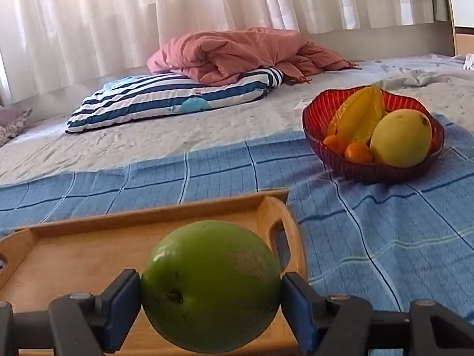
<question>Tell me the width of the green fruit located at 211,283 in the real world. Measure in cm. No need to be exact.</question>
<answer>The green fruit located at 211,283: about 5 centimetres.</answer>
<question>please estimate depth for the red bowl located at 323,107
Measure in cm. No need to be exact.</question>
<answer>60 centimetres from the camera.</answer>
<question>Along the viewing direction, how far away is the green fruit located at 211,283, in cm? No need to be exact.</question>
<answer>It's about 12 centimetres away.</answer>
